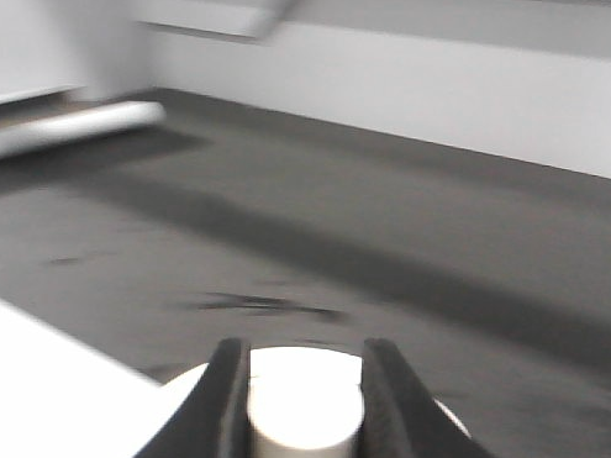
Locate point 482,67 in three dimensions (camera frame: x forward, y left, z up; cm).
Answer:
(89.9, -25.8, 23.6)

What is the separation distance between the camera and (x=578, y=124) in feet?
2.820

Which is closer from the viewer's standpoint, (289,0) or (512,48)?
(512,48)

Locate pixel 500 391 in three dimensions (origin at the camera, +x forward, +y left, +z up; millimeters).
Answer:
(424, -135, -113)

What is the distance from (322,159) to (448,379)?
1.638ft

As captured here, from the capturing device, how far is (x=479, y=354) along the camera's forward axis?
0.461m

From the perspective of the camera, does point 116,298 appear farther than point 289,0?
No

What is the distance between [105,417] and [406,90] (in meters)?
0.753

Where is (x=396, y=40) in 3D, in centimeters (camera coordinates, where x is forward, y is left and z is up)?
(95.4, -14.2, 29.3)

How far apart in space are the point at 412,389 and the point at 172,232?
56.8cm

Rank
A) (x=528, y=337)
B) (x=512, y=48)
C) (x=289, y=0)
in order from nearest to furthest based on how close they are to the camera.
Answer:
(x=528, y=337), (x=512, y=48), (x=289, y=0)

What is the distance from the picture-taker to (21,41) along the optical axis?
1006 millimetres

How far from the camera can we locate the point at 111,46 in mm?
1157

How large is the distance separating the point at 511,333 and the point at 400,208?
0.261 metres

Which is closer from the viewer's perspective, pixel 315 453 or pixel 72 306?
pixel 315 453

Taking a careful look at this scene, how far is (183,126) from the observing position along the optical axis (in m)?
1.005

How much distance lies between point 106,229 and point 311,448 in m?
0.596

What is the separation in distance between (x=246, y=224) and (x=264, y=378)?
568 mm

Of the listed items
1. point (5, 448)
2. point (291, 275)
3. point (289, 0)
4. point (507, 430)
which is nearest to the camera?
point (5, 448)

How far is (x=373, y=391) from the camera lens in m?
0.093

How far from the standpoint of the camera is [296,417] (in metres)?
0.088

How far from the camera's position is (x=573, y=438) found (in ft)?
1.265

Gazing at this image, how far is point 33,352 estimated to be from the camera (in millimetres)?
413
